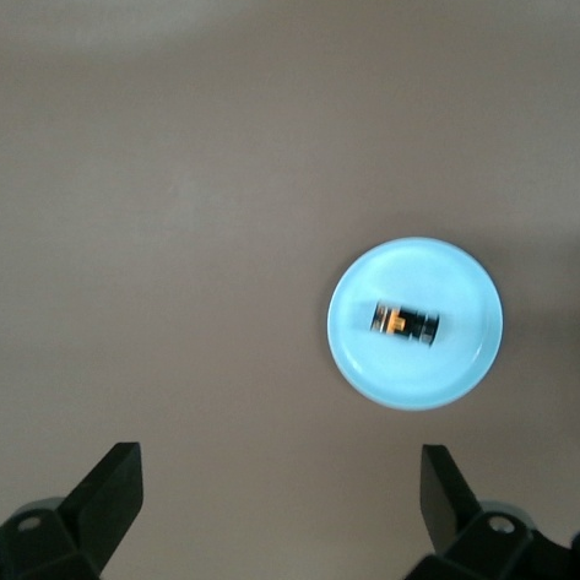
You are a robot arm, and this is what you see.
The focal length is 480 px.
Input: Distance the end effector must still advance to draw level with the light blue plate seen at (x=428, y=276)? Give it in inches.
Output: It's 14.0 inches.
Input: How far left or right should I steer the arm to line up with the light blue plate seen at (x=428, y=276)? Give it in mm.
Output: It's 136 millimetres right.
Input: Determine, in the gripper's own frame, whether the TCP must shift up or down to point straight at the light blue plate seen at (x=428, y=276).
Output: You'd move up.
